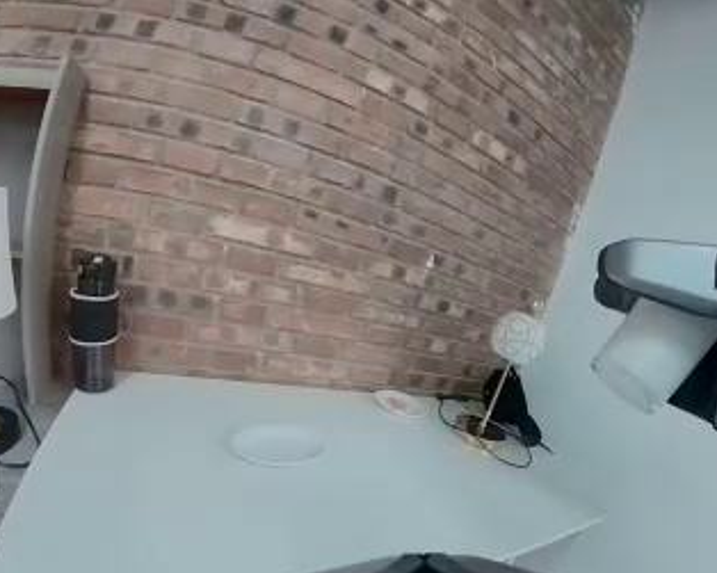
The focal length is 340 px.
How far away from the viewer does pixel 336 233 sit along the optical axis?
2.762 ft

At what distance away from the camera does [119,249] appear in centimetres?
68.3

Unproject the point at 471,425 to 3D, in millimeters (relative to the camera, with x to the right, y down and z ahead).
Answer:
(301, 366, 835)

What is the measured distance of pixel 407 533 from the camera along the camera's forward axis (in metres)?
0.422

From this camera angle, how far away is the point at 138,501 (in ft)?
1.223

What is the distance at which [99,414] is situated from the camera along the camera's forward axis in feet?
1.761

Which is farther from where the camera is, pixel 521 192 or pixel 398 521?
pixel 521 192

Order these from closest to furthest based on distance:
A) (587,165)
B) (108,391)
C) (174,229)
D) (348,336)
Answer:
(108,391), (174,229), (348,336), (587,165)

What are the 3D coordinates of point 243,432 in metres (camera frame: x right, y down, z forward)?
(-0.217, 0.252, 0.582)

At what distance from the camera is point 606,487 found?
29.15 inches

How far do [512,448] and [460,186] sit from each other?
0.731 metres

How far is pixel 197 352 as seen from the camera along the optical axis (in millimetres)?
775

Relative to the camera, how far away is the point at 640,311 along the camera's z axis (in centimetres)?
16.1

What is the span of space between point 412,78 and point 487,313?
27.33 inches

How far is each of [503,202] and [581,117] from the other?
45.4 cm

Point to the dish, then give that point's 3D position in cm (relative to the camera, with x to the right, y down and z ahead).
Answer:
(282, 446), at (-14.8, 28.2, 58.2)

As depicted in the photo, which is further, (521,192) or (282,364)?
(521,192)

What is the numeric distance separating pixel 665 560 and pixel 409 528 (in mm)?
840
